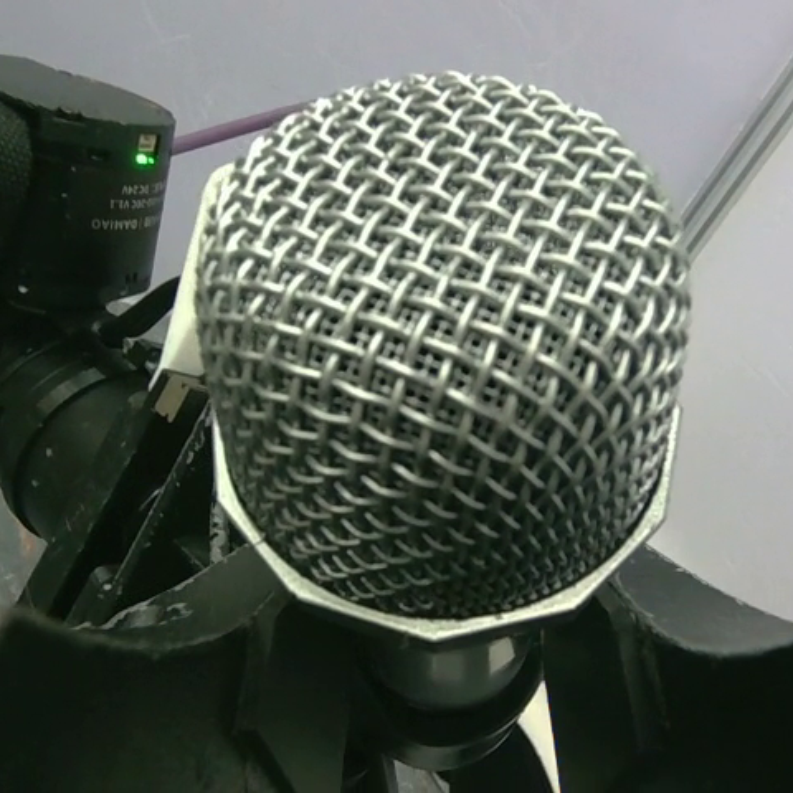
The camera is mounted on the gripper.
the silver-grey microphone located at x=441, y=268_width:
4.8 centimeters
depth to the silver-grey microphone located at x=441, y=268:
6.4 centimeters
